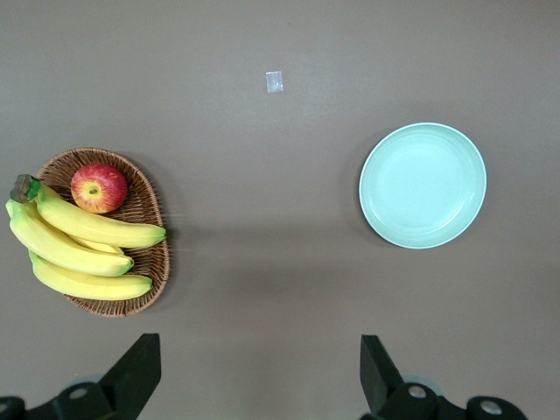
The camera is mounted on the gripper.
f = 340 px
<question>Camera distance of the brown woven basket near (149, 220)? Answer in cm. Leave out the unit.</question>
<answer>53.7</answer>
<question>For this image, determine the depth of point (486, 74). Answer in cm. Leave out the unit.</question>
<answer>51.0</answer>
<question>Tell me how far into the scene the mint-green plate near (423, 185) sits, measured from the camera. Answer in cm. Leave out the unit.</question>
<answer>53.8</answer>
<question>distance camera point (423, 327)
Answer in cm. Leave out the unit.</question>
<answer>58.5</answer>
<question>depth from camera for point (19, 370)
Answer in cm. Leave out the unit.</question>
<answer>61.0</answer>
